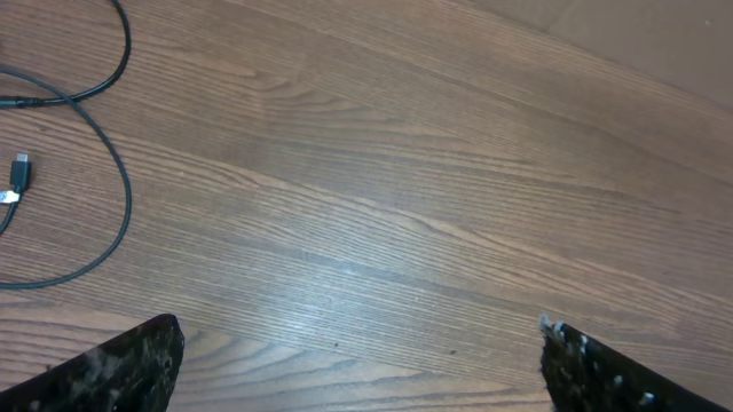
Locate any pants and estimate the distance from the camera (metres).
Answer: I don't see the pants anywhere in the frame.
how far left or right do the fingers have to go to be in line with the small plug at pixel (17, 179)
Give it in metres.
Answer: Left: 0.300 metres.
